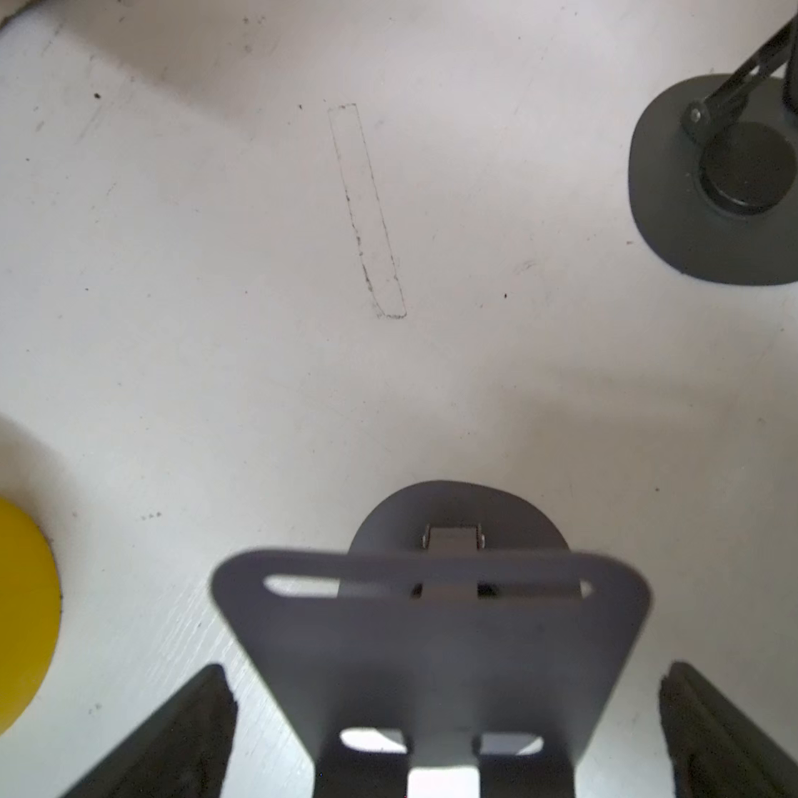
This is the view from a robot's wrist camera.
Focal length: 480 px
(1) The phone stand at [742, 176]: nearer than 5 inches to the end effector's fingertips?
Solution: No.
